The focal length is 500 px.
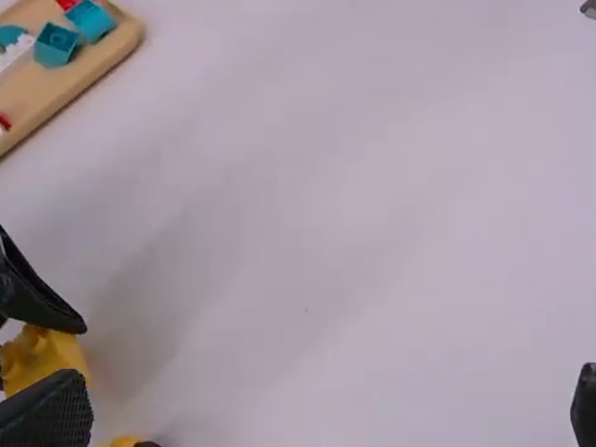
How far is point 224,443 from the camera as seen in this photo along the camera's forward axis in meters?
0.24

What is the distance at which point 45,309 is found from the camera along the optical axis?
25.2 centimetres

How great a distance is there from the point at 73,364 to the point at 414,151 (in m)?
0.21

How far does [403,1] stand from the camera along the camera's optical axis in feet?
1.19

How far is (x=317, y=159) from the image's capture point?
30.9 cm

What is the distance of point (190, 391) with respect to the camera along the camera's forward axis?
258 mm

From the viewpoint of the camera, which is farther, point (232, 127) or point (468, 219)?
point (232, 127)

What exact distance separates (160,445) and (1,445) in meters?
0.19

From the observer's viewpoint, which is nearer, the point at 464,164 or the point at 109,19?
the point at 464,164

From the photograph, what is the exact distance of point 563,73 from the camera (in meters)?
0.27

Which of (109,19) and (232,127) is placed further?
(109,19)

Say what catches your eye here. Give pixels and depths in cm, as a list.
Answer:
- held block [42,360]: 25.9 cm

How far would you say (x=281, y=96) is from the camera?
35.5 centimetres

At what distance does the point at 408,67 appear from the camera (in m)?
0.32

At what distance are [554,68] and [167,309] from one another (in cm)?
26.1

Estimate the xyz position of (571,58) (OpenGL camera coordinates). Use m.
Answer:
(0.157, 0.095, -0.277)

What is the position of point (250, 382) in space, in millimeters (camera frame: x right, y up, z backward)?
(-23, -77, -247)

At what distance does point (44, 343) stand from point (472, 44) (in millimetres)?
302
